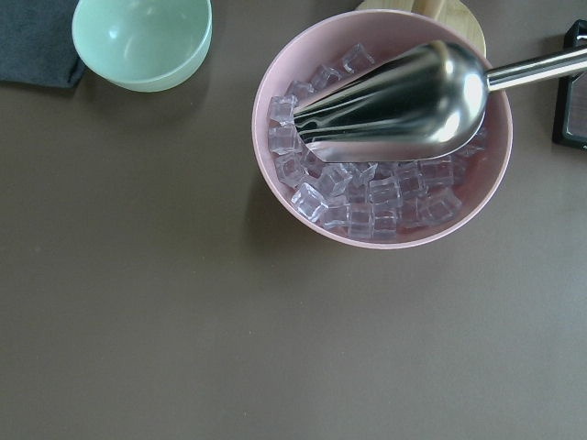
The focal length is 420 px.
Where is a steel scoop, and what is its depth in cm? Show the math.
Location: (416, 107)
Endpoints: (422, 45), (466, 142)
Size in pixels = sqrt((466 - 422)^2 + (142 - 45)^2) = 107 px
Actual size: about 8.1 cm
Distance = focal length * actual size / size in pixels = 420 * 8.1 / 107 = 31.8 cm
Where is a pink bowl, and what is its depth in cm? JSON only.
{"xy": [388, 32], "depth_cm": 36.3}
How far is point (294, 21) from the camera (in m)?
0.456
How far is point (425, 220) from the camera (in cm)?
34.7
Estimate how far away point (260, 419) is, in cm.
37.2
